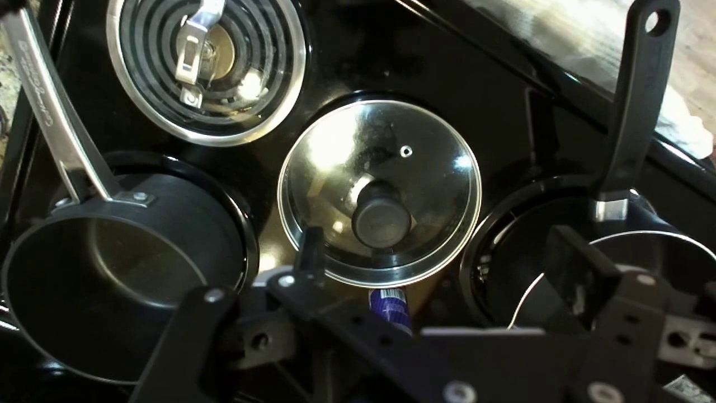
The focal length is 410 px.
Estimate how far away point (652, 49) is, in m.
0.285
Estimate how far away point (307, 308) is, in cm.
9.6
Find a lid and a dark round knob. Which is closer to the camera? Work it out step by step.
Lid: at (378, 182), depth ≈ 41.8 cm
Dark round knob: at (381, 216), depth ≈ 35.7 cm
Compare the depths: 35.7 < 41.8
Closer: dark round knob
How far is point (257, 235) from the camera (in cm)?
46.8
